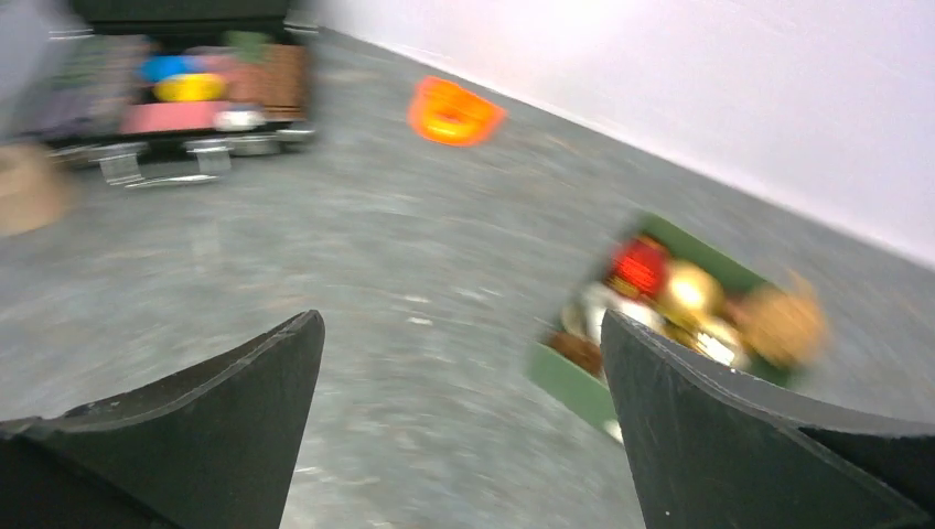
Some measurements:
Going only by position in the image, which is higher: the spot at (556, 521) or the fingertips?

the fingertips

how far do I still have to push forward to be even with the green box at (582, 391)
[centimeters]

8.0 centimeters

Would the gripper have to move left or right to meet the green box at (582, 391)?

right

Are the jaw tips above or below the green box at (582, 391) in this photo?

above

